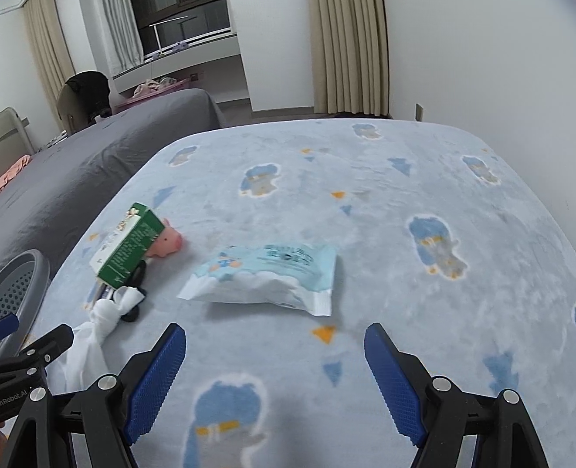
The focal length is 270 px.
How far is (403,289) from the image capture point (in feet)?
0.650

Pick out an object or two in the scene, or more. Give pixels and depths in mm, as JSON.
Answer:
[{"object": "tissue", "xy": [99, 332], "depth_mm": 172}, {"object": "empty light blue wrapper", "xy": [269, 278], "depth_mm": 177}, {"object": "pink pig toy", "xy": [167, 242], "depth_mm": 252}]

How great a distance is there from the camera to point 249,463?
0.374 ft

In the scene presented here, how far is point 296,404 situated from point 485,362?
14.0 centimetres

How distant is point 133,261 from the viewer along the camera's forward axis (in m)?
0.216

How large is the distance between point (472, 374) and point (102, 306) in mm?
293

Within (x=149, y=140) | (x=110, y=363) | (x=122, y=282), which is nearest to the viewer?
(x=110, y=363)

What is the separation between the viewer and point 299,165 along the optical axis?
369 millimetres

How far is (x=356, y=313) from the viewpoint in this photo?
0.617ft

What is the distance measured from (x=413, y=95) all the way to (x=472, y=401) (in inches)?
57.13

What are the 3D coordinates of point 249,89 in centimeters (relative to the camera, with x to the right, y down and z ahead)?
(-28.9, -116.3, 189.9)

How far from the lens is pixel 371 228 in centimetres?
25.6

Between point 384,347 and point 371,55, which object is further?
point 371,55

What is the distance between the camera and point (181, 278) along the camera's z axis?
23.4cm

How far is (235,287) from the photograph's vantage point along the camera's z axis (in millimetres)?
183

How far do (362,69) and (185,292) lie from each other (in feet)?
6.155

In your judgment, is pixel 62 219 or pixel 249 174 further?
pixel 62 219

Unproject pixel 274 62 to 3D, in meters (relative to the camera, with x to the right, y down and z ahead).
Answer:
(-0.085, -1.296, 1.715)
